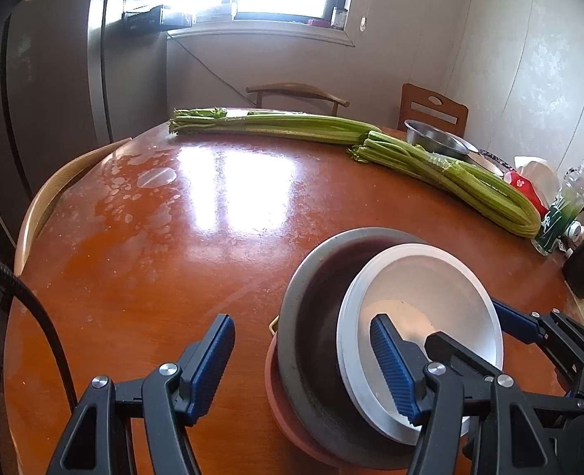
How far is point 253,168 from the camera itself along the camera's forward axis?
1.182ft

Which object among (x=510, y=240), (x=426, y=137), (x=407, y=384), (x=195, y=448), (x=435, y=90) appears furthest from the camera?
(x=435, y=90)

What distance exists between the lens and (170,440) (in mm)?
43

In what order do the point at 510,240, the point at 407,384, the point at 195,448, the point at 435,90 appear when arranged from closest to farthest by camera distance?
the point at 407,384
the point at 195,448
the point at 510,240
the point at 435,90

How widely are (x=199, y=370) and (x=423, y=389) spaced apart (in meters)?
0.08

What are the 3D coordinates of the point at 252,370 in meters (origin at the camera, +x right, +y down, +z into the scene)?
(-0.029, 0.092, 0.158)

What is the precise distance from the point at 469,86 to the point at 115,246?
1.58 m

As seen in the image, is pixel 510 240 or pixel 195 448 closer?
pixel 195 448

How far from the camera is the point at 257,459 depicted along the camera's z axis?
0.366ft

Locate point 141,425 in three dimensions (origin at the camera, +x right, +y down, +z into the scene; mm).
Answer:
(-104, 123, 112)

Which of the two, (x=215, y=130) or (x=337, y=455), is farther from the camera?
(x=215, y=130)

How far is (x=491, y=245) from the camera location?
0.31 metres

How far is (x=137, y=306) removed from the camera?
179 millimetres

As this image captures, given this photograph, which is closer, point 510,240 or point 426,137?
point 510,240

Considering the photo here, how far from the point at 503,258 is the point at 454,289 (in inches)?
10.58

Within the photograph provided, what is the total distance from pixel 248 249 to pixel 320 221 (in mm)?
93

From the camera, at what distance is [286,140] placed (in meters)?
0.45

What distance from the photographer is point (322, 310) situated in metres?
0.13

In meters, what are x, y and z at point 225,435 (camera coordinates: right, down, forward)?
(-0.045, 0.124, 0.121)

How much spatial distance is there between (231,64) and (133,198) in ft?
3.52

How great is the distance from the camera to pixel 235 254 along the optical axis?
235 mm

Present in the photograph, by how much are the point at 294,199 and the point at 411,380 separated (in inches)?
10.50

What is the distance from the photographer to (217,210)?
0.28 metres
